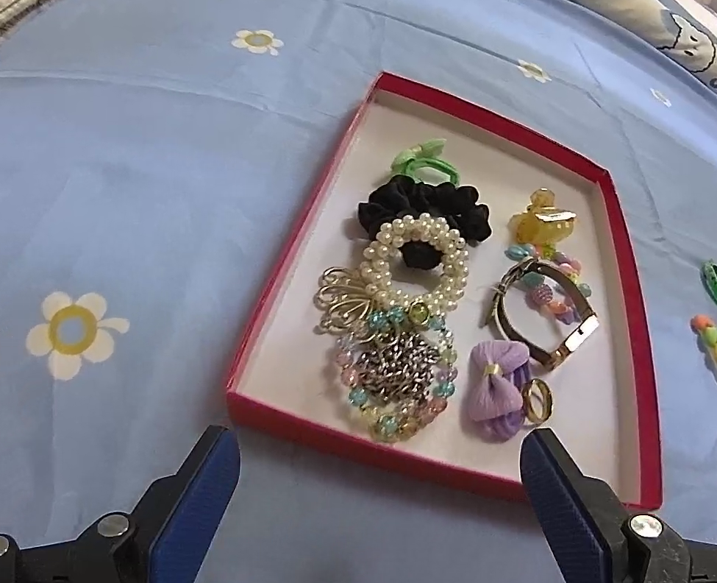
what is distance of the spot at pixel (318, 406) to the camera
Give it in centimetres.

Approximately 19.2 centimetres

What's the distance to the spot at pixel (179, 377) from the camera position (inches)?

Approximately 7.2 inches

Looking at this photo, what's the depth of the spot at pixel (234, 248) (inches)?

Approximately 9.0 inches

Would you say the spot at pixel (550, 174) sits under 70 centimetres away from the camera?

Yes

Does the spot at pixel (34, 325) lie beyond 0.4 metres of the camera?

No

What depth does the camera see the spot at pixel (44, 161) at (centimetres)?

Approximately 23.1 centimetres

